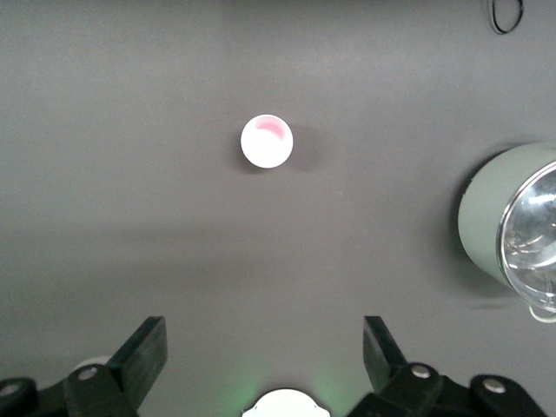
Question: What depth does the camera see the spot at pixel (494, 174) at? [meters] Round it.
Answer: 0.54 m

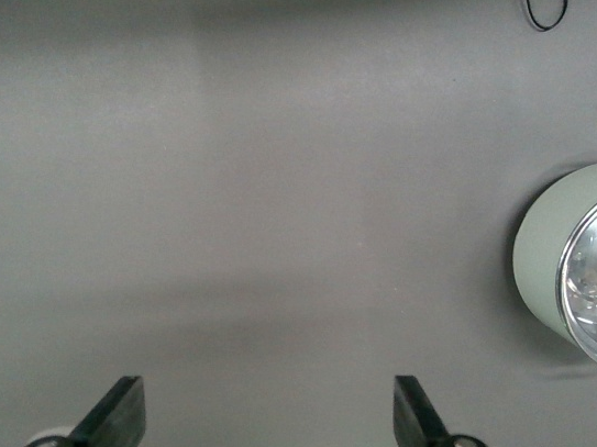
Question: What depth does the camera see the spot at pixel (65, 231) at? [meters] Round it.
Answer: 0.63 m

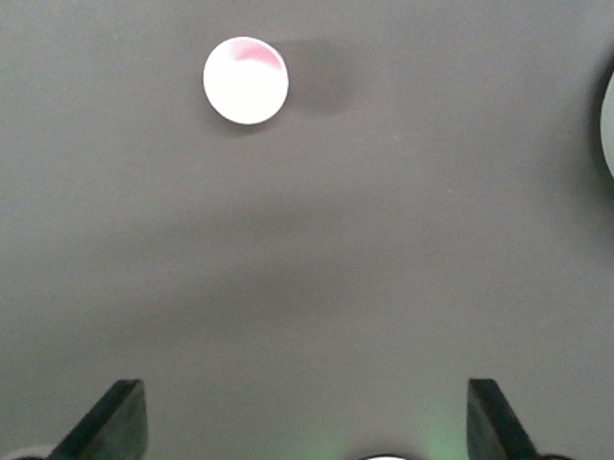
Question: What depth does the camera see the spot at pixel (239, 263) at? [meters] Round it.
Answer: 0.65 m

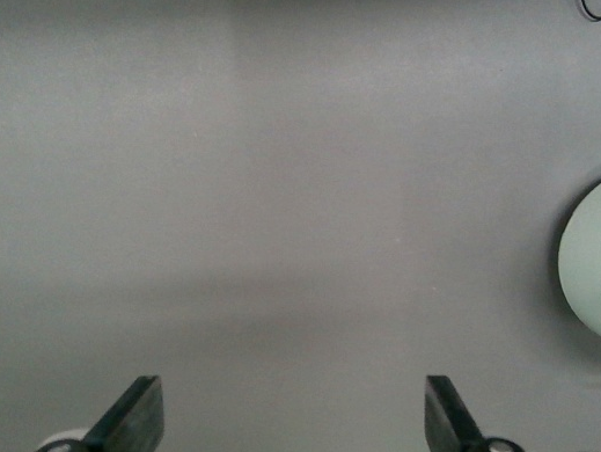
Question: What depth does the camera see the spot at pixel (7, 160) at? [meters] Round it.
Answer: 0.64 m

